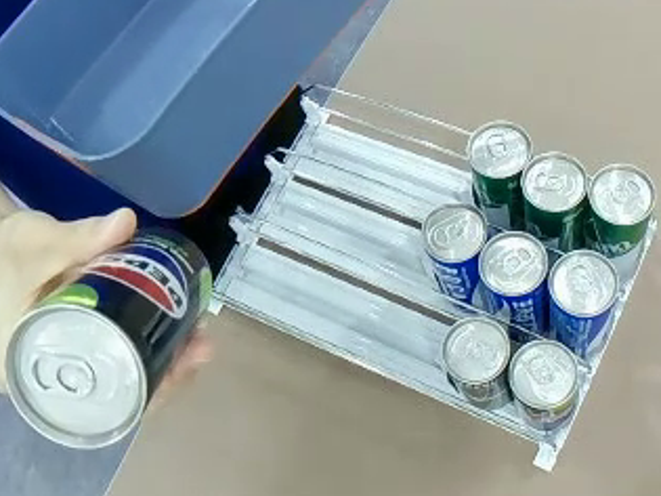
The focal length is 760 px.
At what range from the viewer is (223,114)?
1.609 ft

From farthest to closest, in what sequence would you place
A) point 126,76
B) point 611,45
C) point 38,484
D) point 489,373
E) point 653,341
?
1. point 38,484
2. point 611,45
3. point 653,341
4. point 126,76
5. point 489,373

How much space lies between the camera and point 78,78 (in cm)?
58.1

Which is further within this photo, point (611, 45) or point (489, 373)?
point (611, 45)

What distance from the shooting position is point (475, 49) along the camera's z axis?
79.5 cm

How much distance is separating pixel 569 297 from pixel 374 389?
22.9 cm

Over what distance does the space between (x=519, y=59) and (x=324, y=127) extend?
21.9 cm

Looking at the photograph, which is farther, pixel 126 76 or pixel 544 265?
pixel 126 76

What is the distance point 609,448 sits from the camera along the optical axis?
606 millimetres

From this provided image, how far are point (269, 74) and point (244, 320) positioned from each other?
30.7 cm

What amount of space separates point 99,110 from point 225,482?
359 millimetres

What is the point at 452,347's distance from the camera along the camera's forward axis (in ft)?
1.812

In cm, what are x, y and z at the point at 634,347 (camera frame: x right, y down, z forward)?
(27.1, 8.5, 63.2)

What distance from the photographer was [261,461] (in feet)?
2.255

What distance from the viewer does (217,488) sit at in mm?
690

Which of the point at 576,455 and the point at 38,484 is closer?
the point at 576,455

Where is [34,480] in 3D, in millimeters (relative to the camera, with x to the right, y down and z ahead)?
(-749, 554, 1728)

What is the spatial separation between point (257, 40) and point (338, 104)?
342mm

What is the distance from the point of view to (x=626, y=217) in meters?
0.535

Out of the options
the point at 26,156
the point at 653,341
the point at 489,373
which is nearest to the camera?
the point at 489,373

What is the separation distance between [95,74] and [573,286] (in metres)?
0.406

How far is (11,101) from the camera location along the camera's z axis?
531mm

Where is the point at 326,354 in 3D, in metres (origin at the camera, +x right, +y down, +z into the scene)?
(-0.004, 0.099, 0.709)
